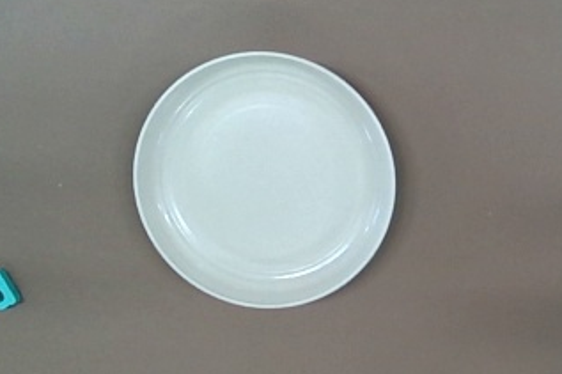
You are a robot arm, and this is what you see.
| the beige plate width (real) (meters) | 0.201 |
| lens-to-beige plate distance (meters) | 0.543 |
